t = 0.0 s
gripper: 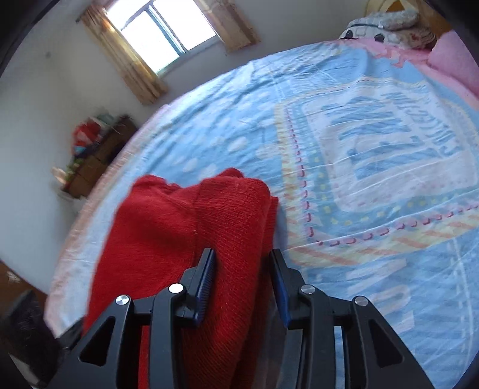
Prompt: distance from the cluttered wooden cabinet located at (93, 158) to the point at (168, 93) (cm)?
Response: 112.0 cm

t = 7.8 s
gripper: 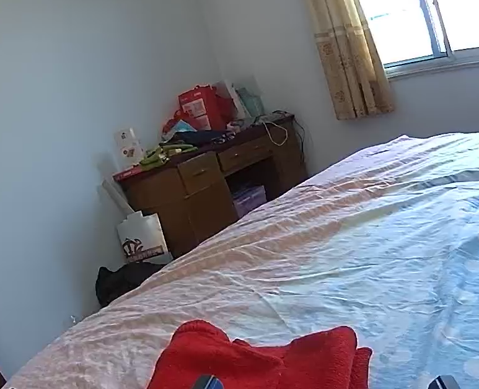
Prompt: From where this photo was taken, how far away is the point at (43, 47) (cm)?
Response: 198.3 cm

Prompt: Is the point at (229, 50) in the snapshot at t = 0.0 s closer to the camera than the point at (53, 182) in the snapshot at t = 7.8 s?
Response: Yes

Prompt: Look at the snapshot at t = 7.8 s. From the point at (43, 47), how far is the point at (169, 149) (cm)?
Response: 109.6 cm

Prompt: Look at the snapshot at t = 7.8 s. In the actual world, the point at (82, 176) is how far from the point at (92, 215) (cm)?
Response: 23.9 cm

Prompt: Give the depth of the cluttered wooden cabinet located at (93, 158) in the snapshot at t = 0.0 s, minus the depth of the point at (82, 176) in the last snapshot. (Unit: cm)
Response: -70.0 cm

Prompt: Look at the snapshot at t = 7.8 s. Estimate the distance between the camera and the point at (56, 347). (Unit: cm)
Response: 56.8 cm

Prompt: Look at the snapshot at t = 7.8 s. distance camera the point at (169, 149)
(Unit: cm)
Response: 197.2 cm

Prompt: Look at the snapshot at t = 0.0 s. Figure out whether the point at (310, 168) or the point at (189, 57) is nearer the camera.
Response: The point at (310, 168)

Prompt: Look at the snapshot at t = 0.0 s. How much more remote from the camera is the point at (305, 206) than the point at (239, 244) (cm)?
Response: 3.4 cm

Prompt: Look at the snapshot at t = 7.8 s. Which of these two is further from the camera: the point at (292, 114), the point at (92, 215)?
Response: The point at (292, 114)

